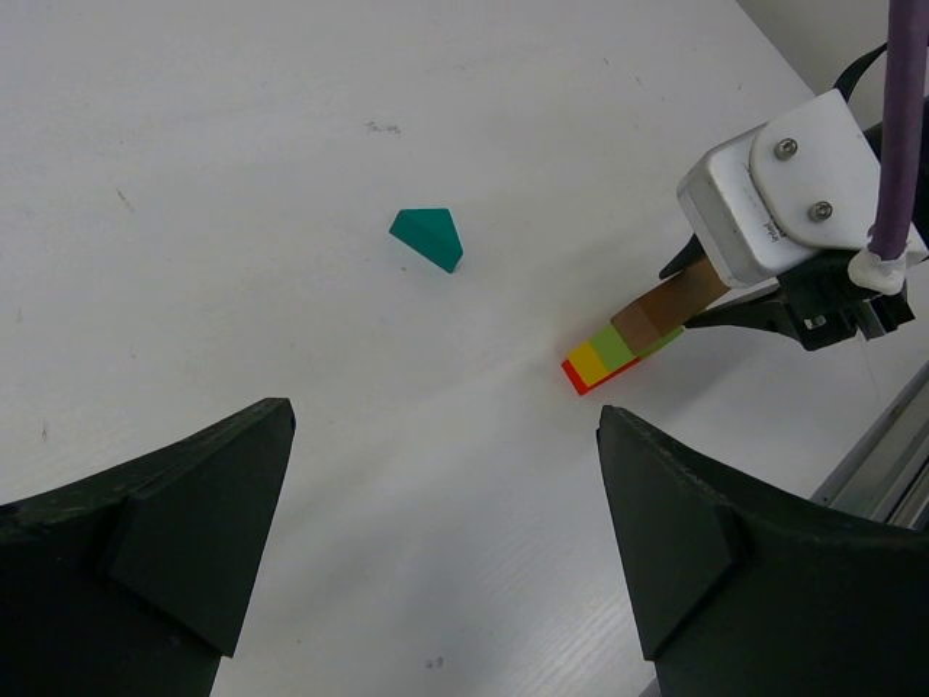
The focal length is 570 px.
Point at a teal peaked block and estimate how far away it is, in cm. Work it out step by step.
Location: (424, 228)
Opposite edges: (402, 211), (462, 251)
Apparent size = sqrt((462 - 402)^2 + (251 - 211)^2) = 72 px
Actual size ≈ 4.4 cm
Distance = focal length * actual size / apparent size = 570 * 4.4 / 72 = 34.8 cm
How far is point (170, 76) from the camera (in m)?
0.36
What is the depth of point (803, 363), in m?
0.46
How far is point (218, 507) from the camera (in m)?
0.11
